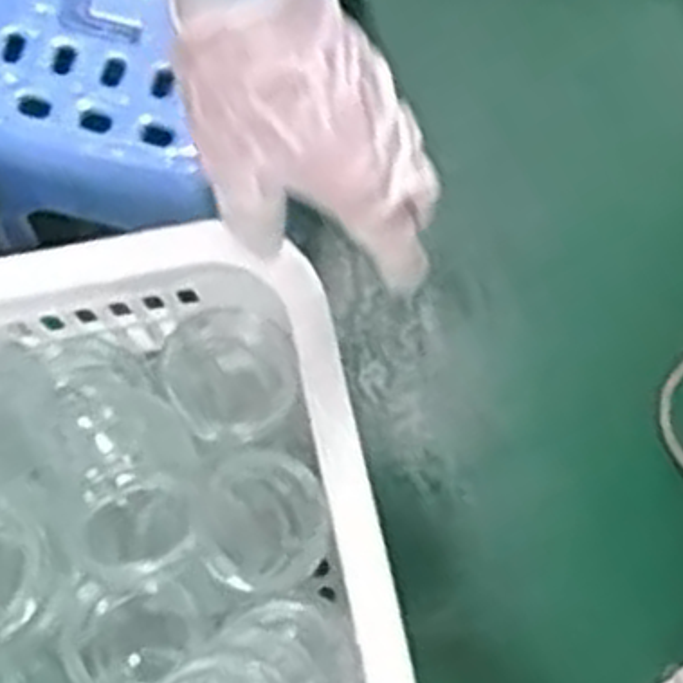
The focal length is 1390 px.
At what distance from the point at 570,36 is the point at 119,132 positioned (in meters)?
0.363

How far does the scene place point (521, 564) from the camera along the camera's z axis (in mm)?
879

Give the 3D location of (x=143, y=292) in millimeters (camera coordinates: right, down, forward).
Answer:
(-90, -22, 633)

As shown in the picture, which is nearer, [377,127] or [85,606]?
[377,127]

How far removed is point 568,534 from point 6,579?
1.265 ft

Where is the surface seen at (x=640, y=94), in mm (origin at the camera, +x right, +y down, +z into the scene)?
(208, -172, 959)

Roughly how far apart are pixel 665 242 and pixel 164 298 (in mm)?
424

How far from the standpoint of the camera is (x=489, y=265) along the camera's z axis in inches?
36.87

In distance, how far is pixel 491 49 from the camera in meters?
0.967

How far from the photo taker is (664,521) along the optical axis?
2.917 feet

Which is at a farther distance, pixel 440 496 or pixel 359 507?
pixel 440 496

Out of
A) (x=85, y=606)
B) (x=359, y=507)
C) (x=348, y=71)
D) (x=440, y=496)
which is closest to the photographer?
(x=348, y=71)

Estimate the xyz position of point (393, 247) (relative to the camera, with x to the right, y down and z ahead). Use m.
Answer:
(0.019, -0.033, 0.493)

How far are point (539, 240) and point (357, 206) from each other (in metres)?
0.492

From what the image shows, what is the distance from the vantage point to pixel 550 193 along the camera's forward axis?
94.7 centimetres

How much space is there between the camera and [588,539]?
886mm

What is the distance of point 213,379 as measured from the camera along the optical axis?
0.713 meters

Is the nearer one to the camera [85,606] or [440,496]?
[85,606]

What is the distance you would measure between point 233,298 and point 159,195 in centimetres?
14.9

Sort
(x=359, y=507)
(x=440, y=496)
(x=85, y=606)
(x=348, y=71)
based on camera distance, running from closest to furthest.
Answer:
(x=348, y=71), (x=359, y=507), (x=85, y=606), (x=440, y=496)

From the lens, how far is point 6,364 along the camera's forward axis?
642 mm

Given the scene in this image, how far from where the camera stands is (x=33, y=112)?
0.775m

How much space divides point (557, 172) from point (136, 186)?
317 millimetres
